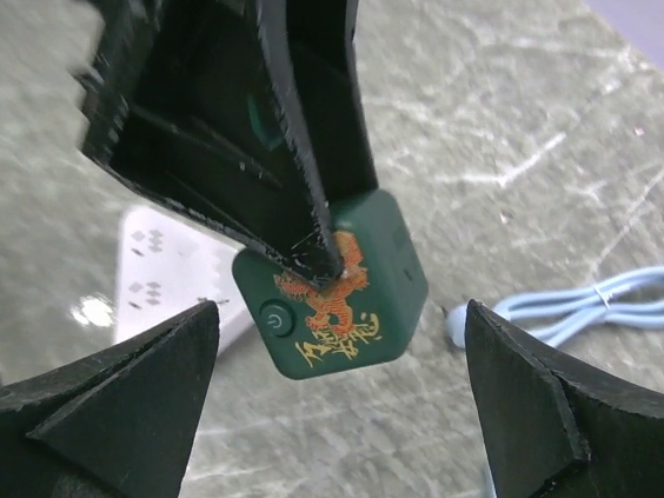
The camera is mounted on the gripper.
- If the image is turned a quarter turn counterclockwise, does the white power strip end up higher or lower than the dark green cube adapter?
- Lower.
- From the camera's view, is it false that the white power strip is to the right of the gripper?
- Yes.
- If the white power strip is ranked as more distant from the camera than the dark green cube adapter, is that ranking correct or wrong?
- Correct.
